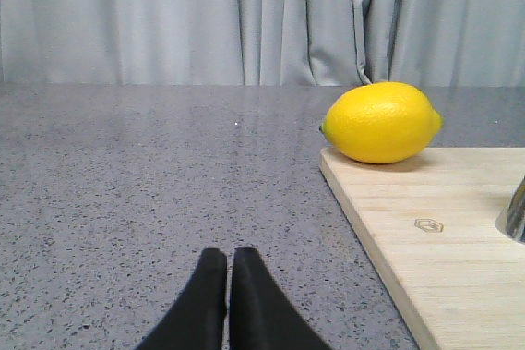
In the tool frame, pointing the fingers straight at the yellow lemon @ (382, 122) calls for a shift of 5 inches to the right and 1 inch down.
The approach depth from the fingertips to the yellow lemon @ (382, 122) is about 9 inches.
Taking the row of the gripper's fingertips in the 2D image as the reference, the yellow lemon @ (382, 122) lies above it.
